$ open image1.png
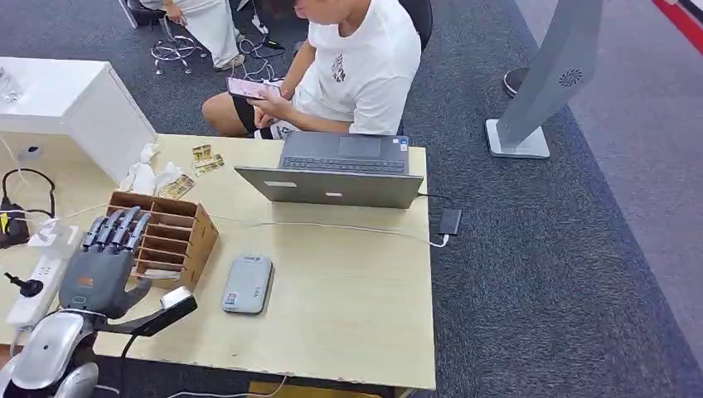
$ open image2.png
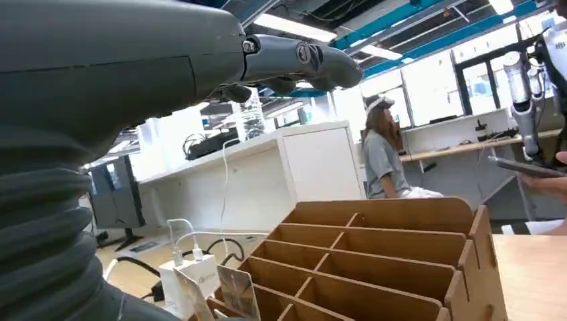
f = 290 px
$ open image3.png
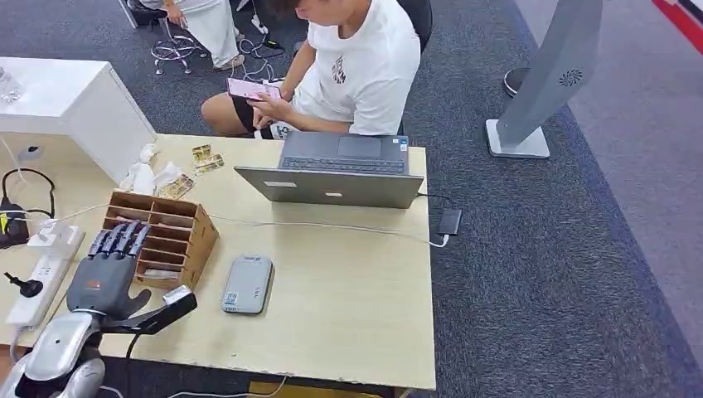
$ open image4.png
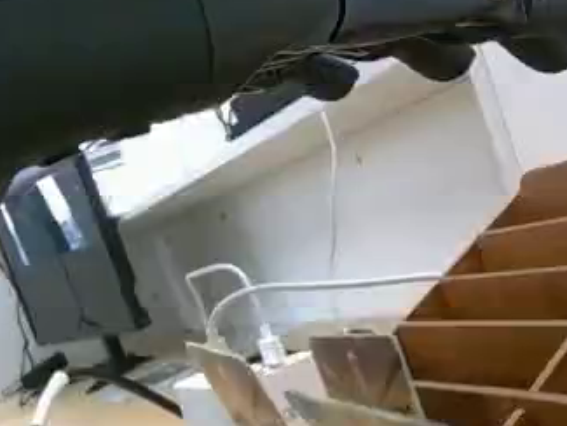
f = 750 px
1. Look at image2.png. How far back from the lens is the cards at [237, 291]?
The camera is 0.229 metres from the cards at [237, 291].
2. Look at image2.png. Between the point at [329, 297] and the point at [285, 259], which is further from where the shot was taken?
The point at [285, 259] is the farther one.
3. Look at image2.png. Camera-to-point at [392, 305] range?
Approximately 0.169 metres.
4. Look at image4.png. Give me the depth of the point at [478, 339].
Approximately 0.232 metres.
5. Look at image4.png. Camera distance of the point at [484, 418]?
0.196 metres.
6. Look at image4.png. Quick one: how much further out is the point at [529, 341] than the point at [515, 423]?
I'd say 0.028 metres.
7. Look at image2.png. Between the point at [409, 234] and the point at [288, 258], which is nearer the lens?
The closer one is the point at [409, 234].
